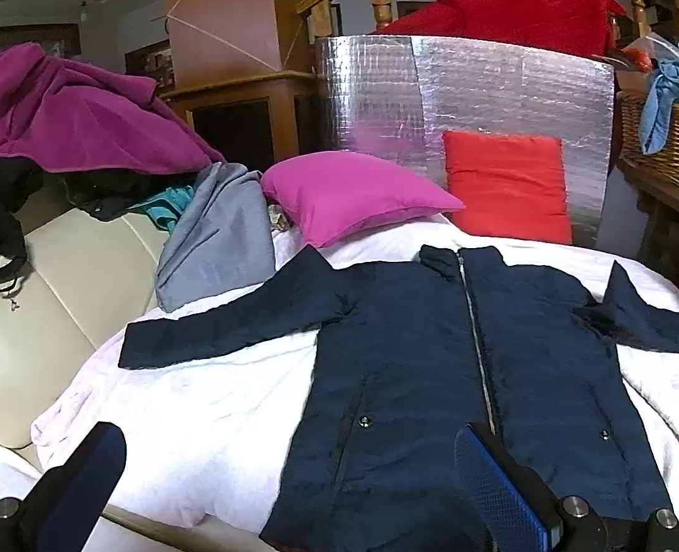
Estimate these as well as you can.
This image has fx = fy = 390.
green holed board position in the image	No green holed board in view
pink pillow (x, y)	351,194
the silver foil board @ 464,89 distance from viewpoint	109 cm
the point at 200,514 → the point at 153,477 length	8 cm
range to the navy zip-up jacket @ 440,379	47 cm
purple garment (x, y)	64,116
